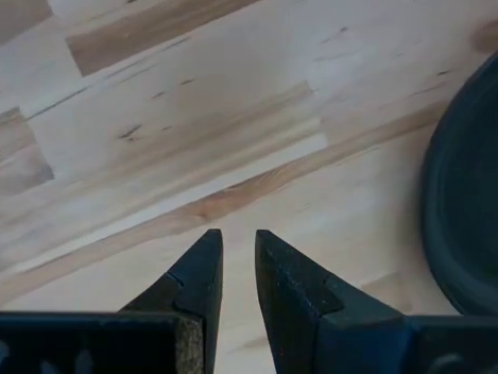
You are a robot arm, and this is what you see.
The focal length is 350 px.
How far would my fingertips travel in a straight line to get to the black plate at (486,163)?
17.9 cm
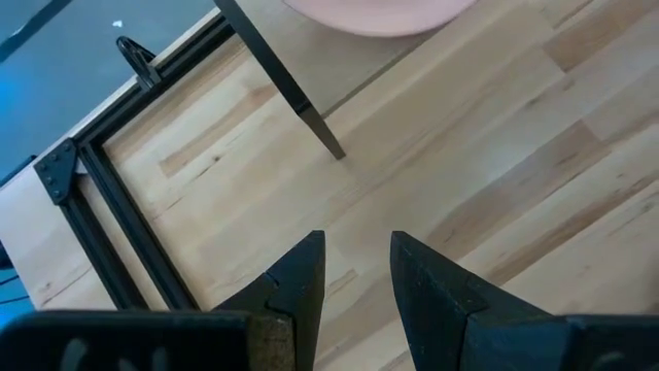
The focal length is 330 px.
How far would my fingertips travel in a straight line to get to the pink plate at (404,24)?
16.2 cm
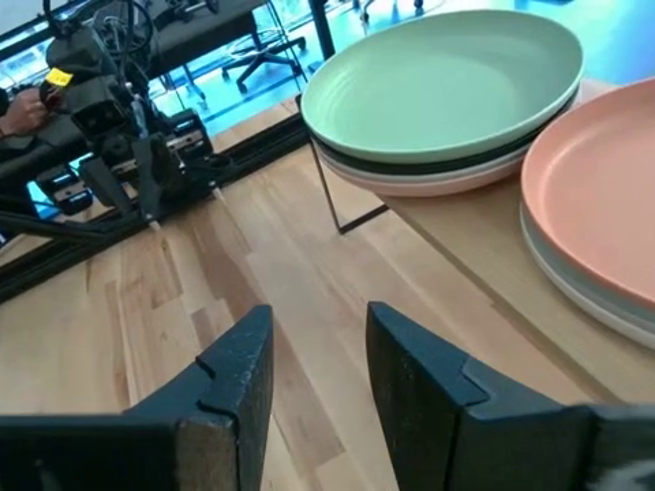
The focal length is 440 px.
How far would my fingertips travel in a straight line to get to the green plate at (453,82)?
32.2 cm
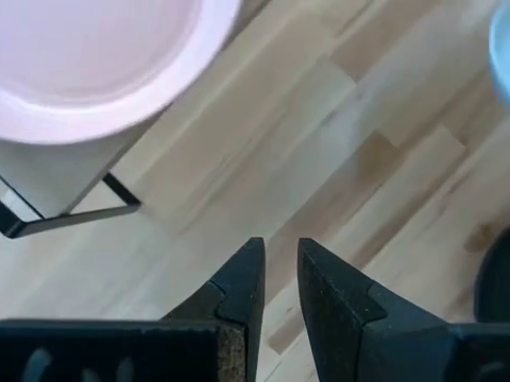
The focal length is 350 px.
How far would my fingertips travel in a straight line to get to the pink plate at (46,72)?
17.5 cm
